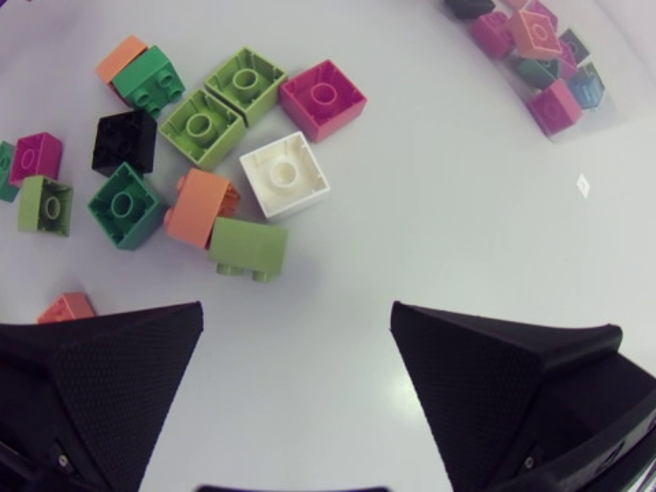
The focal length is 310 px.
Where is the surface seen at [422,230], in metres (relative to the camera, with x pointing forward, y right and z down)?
(0.165, 0.052, -0.008)

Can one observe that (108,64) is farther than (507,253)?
No

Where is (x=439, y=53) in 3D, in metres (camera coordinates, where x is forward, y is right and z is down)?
(0.177, 0.081, -0.132)

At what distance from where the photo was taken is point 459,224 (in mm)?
169

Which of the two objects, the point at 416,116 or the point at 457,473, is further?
the point at 416,116

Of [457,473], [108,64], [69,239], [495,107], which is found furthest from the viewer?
[495,107]

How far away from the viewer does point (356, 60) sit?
168 mm

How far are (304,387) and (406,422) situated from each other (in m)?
0.066

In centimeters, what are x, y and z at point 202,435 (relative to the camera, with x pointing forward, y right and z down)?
(14.3, -6.8, 10.9)

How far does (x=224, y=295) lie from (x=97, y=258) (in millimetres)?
80

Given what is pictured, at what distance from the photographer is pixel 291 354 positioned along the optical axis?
0.152 metres

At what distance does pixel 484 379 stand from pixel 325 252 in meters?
0.111

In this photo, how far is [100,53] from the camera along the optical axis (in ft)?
0.484

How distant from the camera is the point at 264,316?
0.152 meters

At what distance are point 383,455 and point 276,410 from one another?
0.072m

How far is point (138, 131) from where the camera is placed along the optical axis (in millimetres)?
132

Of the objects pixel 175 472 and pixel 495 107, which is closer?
pixel 175 472

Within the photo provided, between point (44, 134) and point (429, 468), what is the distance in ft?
1.050

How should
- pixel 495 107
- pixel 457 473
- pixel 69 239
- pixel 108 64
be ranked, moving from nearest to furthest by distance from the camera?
pixel 457 473 < pixel 108 64 < pixel 69 239 < pixel 495 107

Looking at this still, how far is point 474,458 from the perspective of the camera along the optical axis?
0.054m

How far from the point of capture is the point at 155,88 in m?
0.132

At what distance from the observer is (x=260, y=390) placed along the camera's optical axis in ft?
0.489

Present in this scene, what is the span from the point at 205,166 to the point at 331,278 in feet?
0.275
